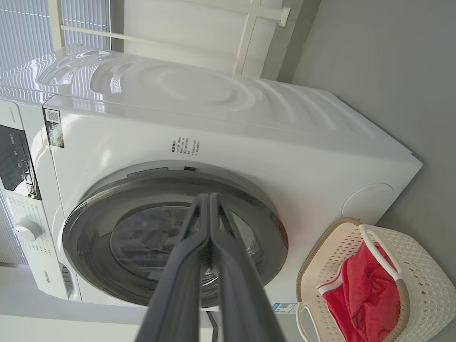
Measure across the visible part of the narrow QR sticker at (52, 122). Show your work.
Actual size ≈ 6.4 cm
Edge pixels: (50, 109), (56, 146)
Apparent size = √((56 − 50)² + (146 − 109)²) = 37 px
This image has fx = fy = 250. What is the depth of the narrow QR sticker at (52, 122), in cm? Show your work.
Depth = focal length × actual size ÷ apparent size = 250 × 6.4 ÷ 37 = 43.2 cm
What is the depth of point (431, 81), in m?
0.486
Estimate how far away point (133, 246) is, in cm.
57.6
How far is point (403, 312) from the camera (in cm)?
31.7
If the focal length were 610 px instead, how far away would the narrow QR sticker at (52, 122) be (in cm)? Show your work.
Depth = focal length × actual size ÷ apparent size = 610 × 6.4 ÷ 37 = 105.5 cm
